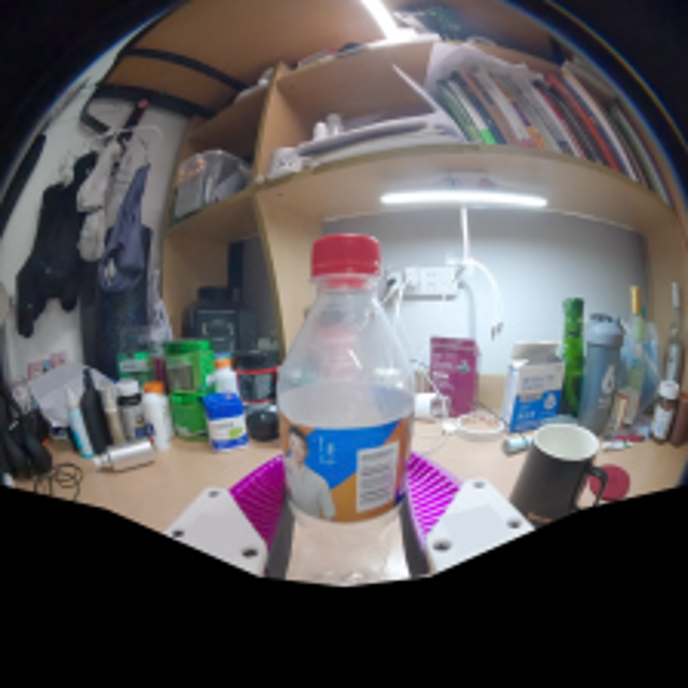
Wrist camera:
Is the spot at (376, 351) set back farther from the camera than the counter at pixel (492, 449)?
no
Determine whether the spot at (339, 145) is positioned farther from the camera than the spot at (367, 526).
yes
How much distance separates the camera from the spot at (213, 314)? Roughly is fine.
60 cm
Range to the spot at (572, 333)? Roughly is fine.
39 cm
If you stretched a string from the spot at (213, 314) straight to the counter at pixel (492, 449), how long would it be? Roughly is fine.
66 cm
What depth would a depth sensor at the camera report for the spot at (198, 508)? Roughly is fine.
7 cm
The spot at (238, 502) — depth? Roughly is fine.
8 cm
